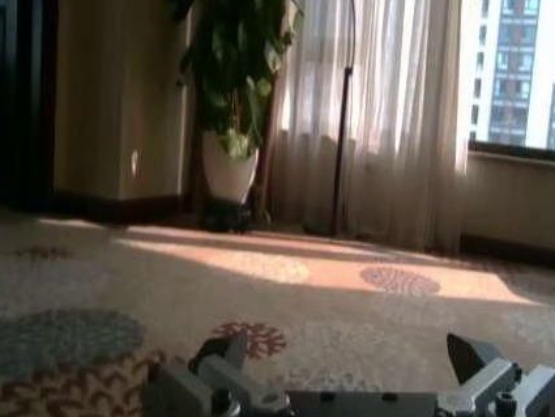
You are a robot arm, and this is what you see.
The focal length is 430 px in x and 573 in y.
What's the range from the camera to the point at (372, 98)? (in meters)
2.61 m
Camera-wise, the point at (337, 49) or the point at (391, 260), which is closer?
The point at (391, 260)
Assess if the point at (230, 34) is at a larger distance from the camera than the point at (392, 137). (yes/no)
No
Estimate the distance between the camera and the point at (312, 139). (in meters)
2.80 m
Say the depth of the point at (294, 123). (in meters)
2.85 m
Give the 3D distance separating the point at (230, 34) and the point at (294, 123). (in meters)
0.84 m
